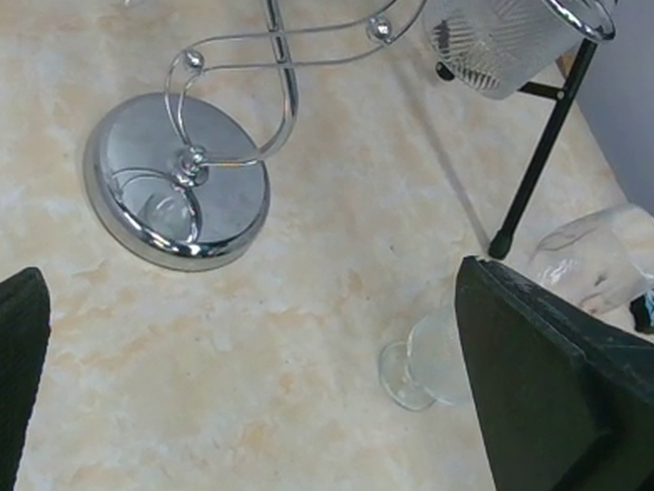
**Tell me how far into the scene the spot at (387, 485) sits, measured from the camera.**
approx. 53.9 cm

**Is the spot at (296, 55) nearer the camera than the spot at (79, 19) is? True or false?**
false

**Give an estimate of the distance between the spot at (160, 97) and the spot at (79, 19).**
approx. 10.3 cm

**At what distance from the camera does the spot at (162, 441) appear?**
approx. 46.4 cm

